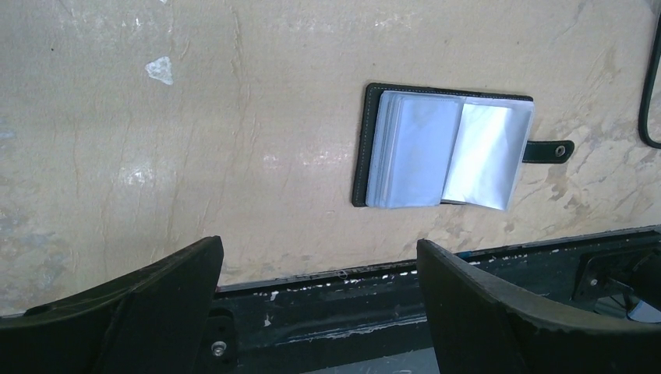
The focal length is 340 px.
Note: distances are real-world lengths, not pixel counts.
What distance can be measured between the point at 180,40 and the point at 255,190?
0.116 m

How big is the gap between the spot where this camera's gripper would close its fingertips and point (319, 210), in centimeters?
14.3

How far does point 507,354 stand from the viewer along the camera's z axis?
0.072 meters

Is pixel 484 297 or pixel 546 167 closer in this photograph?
pixel 484 297

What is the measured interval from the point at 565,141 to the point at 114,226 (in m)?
0.408

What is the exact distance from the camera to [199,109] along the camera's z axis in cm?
23.4

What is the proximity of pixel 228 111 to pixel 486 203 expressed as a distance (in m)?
0.237

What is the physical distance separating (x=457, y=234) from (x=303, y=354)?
0.201 m

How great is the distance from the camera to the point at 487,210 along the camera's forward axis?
0.343m

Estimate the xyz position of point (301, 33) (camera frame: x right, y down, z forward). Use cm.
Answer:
(-2.4, -10.9, 23.1)

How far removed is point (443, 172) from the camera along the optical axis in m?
0.293

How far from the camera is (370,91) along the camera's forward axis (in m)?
0.255

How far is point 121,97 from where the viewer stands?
218 millimetres

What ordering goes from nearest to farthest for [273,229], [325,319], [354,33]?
[354,33], [273,229], [325,319]

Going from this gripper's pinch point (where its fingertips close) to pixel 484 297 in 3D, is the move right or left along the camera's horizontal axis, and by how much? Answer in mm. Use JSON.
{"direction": "right", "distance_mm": 45}

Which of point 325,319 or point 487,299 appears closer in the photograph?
point 487,299

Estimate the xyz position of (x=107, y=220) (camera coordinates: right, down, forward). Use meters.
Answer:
(-0.169, 0.023, 0.247)

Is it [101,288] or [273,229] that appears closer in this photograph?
[101,288]

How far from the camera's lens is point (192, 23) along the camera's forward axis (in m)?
0.212

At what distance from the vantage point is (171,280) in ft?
0.329

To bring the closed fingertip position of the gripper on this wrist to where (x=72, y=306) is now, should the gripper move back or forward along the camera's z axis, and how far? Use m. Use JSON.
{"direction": "back", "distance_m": 0.076}

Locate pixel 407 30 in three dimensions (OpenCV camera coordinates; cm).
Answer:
(5.4, -11.9, 25.0)

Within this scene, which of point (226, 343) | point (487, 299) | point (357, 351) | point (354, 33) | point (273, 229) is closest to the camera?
point (487, 299)

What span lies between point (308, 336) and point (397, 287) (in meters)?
0.103

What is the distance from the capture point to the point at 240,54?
0.743 feet

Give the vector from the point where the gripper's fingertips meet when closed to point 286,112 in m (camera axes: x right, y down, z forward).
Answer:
(-0.029, -0.082, 0.102)

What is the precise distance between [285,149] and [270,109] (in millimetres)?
33
